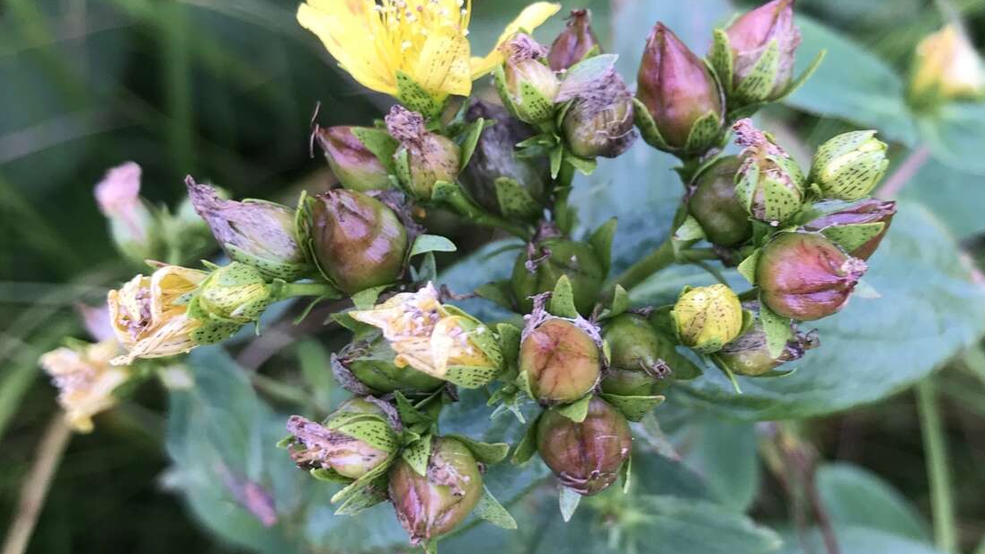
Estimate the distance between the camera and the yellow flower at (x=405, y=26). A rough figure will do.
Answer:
16 centimetres
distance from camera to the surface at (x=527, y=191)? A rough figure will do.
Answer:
16 centimetres
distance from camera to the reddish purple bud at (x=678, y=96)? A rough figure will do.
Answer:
15 centimetres
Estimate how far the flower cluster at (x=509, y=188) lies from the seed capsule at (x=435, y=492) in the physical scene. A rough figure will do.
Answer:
3 centimetres
